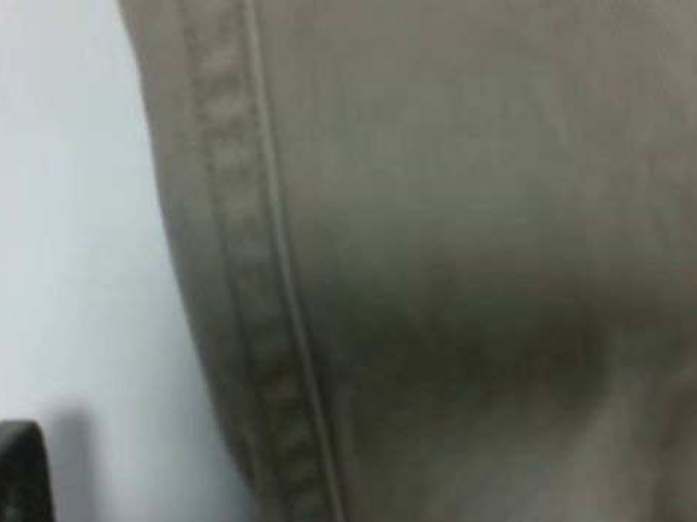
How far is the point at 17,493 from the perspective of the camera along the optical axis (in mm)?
109

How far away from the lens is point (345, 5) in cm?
10.8

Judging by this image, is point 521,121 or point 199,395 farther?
point 199,395

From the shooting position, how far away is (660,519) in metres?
0.156

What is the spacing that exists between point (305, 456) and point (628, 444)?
0.175 feet

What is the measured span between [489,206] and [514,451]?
4.4cm

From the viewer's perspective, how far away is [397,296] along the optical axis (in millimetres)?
127

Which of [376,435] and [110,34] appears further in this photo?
[376,435]

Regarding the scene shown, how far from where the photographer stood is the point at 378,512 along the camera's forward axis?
144 mm

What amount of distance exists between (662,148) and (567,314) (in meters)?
0.028

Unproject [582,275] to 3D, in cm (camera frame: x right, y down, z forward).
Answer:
(3.4, 0.2, 13.0)

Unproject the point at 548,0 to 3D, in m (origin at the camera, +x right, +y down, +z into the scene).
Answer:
(0.025, -0.032, 0.111)

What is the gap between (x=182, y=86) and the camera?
0.112 meters

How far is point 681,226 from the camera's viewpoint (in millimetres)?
129

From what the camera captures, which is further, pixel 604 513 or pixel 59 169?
pixel 604 513

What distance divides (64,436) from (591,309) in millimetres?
83

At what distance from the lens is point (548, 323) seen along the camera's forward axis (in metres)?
0.133

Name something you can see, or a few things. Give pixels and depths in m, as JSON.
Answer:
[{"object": "stitched hem", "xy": [236, 263], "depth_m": 0.122}]
